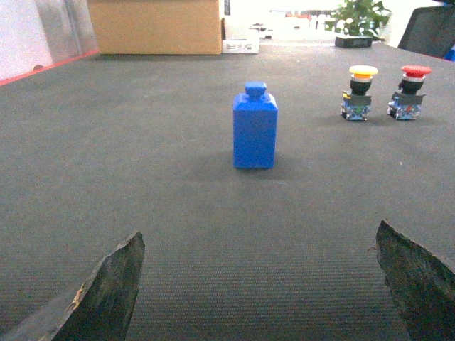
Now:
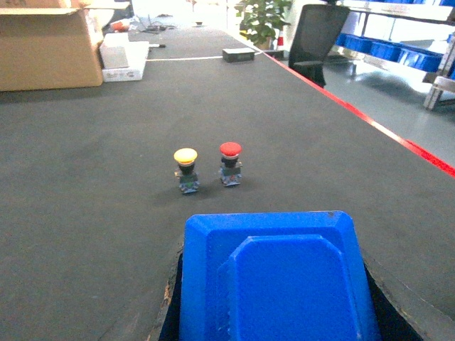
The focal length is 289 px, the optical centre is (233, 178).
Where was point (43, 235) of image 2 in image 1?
[204, 134]
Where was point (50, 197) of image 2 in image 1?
[200, 111]
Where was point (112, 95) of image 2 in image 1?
[234, 60]
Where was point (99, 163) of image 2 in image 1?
hidden
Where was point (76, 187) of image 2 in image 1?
[224, 107]
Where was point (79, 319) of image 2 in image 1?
[272, 198]
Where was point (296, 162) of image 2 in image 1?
out of view
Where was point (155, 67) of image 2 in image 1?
[267, 47]
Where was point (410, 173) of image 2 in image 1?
out of view
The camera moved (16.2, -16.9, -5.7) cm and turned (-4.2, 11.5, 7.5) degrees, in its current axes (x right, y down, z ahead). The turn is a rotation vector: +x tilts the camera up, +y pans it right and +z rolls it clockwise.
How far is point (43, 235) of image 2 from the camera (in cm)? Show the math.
Match in image 1: (204, 134)
Lens distortion: small
Corrected for the turn = (204, 134) rotated by (4.2, -11.5, -7.5) degrees = (135, 118)
Parallax in y = 118 - 235 = -117 px
Pixels from centre = 118 - 178 = -60 px
Depth = (focal length · move down - pixels from centre · move ahead) / parallax = (289 · (-16.9) - (-60) · (-5.7)) / (-117) = (-4884.1 - 342) / (-117) = -5226.1 / (-117) = 44.7 cm
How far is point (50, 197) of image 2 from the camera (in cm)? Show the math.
Match in image 1: (200, 111)
Lens distortion: small
Corrected for the turn = (200, 111) rotated by (4.2, -11.5, -7.5) degrees = (127, 94)
Parallax in y = 94 - 197 = -103 px
Pixels from centre = 94 - 178 = -84 px
Depth = (focal length · move down - pixels from centre · move ahead) / parallax = (289 · (-16.9) - (-84) · (-5.7)) / (-103) = (-4884.1 - 478.8) / (-103) = -5362.9 / (-103) = 52.1 cm
